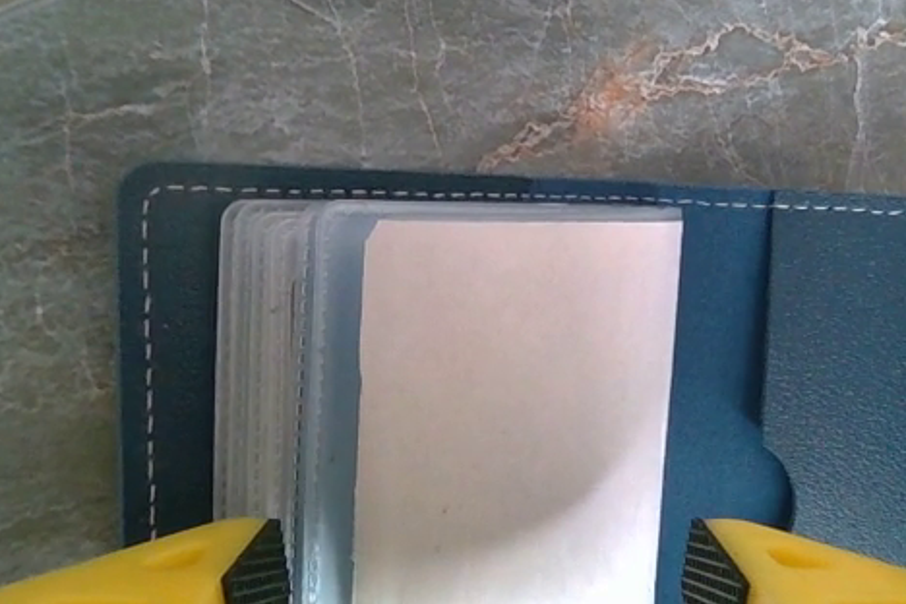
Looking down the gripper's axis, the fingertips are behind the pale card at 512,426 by 1.0 cm.
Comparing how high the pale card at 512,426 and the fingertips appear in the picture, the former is higher.
